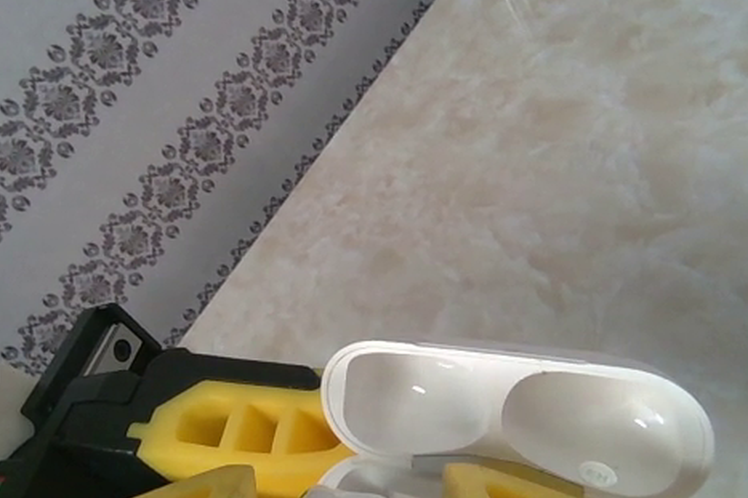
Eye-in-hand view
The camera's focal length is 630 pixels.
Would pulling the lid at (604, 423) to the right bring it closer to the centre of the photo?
No
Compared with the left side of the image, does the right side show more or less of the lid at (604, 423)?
More
